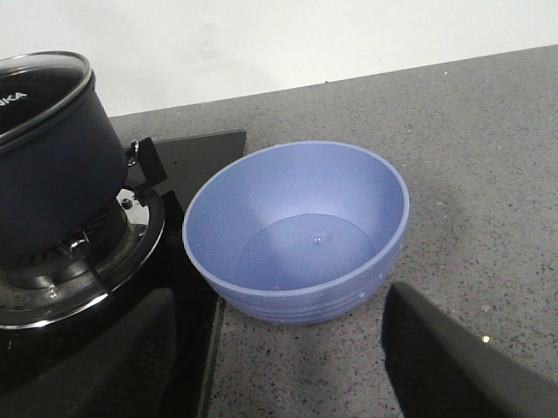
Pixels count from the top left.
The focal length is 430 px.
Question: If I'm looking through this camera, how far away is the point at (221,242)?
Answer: 320mm.

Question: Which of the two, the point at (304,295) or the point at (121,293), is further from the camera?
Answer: The point at (121,293).

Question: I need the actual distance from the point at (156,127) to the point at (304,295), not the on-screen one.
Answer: 408mm.

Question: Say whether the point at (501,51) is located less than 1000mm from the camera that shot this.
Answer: Yep.

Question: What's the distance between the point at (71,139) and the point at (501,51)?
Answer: 534mm.

